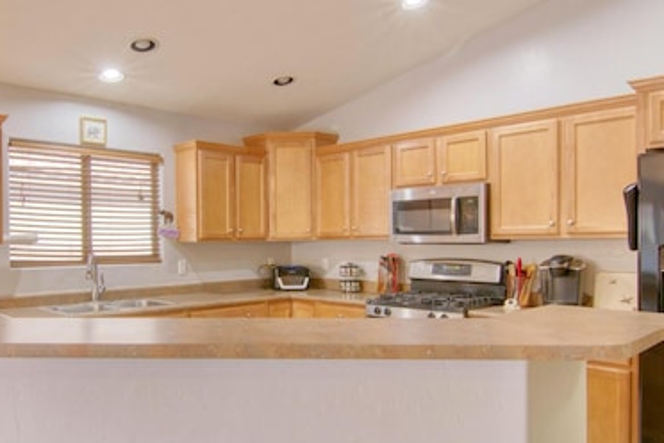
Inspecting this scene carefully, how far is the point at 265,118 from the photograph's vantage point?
16.5ft

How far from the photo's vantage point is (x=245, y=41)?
353 centimetres

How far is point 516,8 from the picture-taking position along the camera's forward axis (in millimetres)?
3872

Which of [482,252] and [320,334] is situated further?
[482,252]

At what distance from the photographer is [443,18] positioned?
12.4 ft

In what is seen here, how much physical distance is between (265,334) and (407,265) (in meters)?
3.21

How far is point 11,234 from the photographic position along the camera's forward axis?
3449mm

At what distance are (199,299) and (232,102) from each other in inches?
65.4

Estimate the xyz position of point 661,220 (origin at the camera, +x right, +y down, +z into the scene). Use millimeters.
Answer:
(1565, 2, 2826)

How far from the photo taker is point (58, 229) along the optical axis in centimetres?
377

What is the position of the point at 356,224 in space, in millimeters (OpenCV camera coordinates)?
(177, 28, 4524)

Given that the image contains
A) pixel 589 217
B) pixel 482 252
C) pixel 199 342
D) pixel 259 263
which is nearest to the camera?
pixel 199 342

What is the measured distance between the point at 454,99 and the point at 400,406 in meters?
3.18

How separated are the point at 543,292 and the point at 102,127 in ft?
11.0

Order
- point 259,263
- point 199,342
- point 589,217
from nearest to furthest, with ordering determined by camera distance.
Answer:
point 199,342 < point 589,217 < point 259,263

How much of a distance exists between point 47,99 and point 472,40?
315 cm

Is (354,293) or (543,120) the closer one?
(543,120)

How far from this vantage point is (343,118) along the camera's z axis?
16.2 ft

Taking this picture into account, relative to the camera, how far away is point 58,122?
376 centimetres

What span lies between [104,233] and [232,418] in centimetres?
302

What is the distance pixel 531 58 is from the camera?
393 cm

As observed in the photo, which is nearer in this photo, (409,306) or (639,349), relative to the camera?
(639,349)

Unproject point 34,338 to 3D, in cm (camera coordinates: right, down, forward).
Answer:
(-77, 30, 130)
